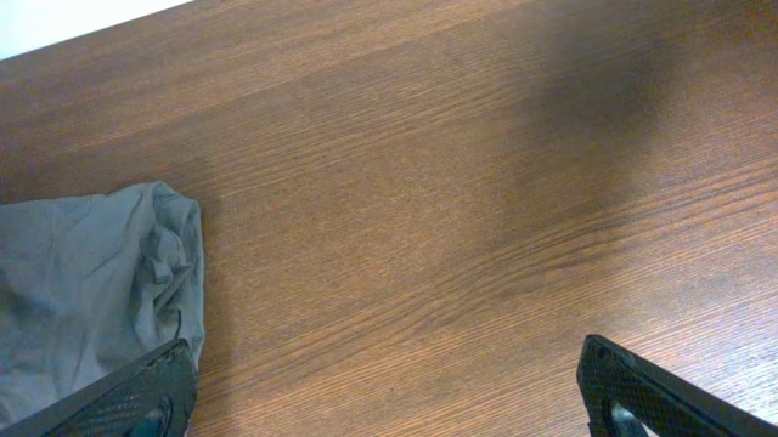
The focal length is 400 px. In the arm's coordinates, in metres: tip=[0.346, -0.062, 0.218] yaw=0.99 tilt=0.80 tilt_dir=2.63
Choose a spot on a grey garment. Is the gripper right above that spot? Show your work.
Grey garment: pixel (101, 253)
Going straight down, the gripper lands at: (407, 359)
Error right in the picture ≈ -0.230 m
Error up in the picture ≈ 0.073 m
Picture right, in the arm's axes = (cos(yaw), sin(yaw)) = (cos(0.99), sin(0.99)) = (0.549, 0.836)
Picture up, in the arm's axes = (-sin(yaw), cos(yaw)) = (-0.836, 0.549)
Move = error right × picture right + error up × picture up = -0.230 × (0.549, 0.836) + 0.073 × (-0.836, 0.549) = (-0.187, -0.152) m
New position = tip + move = (0.346, -0.062) + (-0.187, -0.152) = (0.159, -0.214) m
Length of the move = √((-0.187)² + (-0.152)²) = 0.241 m
Lined up (within 0.02 m)? 0.241 ≥ 0.02, so no
